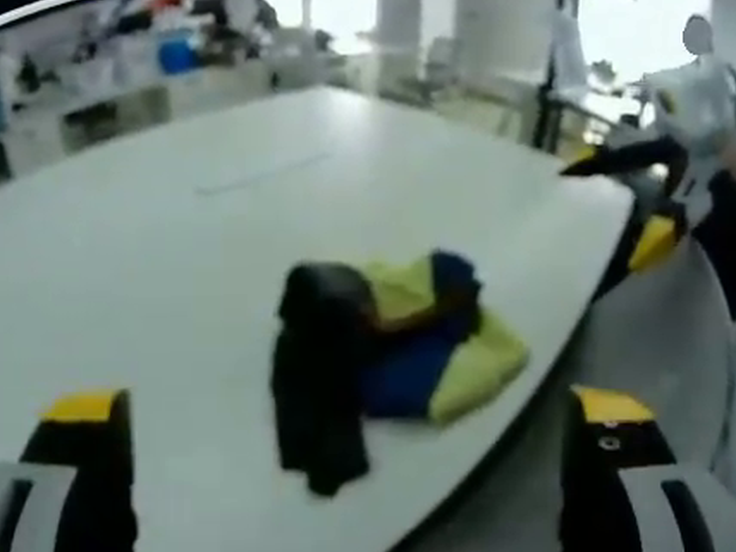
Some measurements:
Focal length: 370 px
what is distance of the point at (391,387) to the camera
29.0cm

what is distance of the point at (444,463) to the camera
26.6cm

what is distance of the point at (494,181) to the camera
68.1cm

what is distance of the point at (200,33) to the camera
384.8cm

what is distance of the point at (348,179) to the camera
64.9cm

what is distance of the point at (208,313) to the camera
37.9cm

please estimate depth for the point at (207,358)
33.1cm

